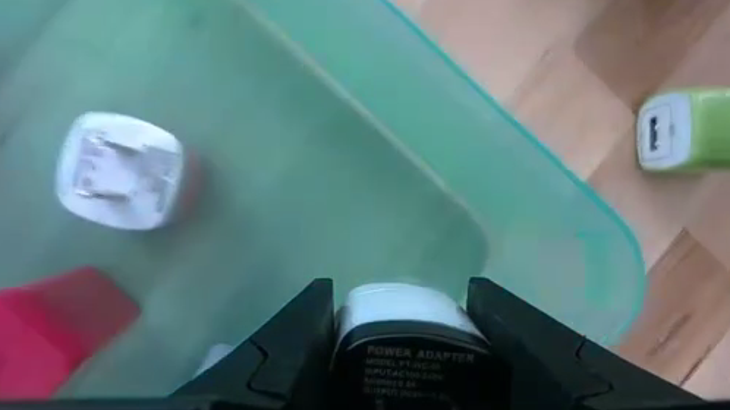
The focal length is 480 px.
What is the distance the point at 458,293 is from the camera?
0.176 m

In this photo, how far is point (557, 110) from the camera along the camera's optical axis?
0.180 meters

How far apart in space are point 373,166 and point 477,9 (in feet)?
0.224

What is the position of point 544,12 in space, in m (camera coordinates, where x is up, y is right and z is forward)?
(0.071, 0.066, 0.179)

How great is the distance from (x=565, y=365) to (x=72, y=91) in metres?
0.167

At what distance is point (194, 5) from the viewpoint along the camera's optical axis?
163 millimetres

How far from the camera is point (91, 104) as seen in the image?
159 millimetres

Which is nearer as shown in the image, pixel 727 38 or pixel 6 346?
pixel 6 346

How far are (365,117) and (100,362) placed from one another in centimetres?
12.6

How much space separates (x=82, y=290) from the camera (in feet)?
0.454

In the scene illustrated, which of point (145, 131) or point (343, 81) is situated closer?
point (145, 131)

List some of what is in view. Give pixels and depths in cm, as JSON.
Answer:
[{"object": "translucent green tray", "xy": [497, 192], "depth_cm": 17.8}, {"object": "white plug cube", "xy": [120, 174], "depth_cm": 12.7}, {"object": "green-and-white charger", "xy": [714, 129], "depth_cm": 15.9}, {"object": "small power adapter", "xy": [405, 343], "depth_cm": 7.4}]

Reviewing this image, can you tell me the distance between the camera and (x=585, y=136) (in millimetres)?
182

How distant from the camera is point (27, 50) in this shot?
0.511 feet

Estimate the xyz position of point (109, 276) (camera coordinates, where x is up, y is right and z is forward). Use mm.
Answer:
(-24, -88, 159)

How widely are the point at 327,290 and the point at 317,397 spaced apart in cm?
2.5

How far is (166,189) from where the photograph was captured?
131 mm

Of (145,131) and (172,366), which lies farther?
(172,366)
